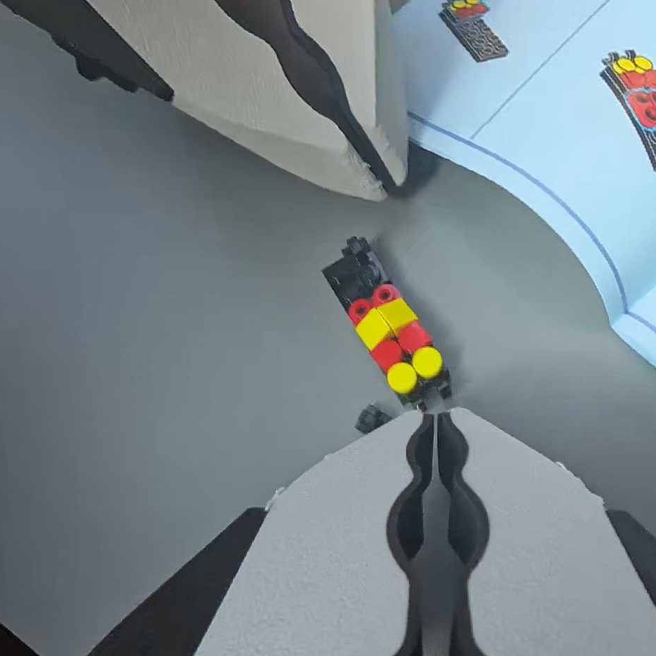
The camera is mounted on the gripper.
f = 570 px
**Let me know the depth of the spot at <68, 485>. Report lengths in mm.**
182 mm

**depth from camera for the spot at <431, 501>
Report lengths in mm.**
146 mm

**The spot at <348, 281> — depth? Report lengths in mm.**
178 mm

